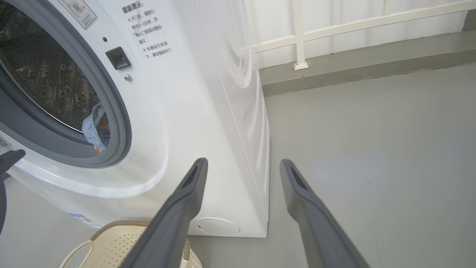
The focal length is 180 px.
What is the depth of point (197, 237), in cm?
46.0
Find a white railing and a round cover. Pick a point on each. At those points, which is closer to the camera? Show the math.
White railing: pixel (297, 37), depth: about 75.5 cm
Round cover: pixel (217, 226), depth: about 38.5 cm
Depths: 38.5 < 75.5
Answer: round cover
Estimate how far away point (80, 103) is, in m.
0.492
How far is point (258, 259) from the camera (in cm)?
38.3
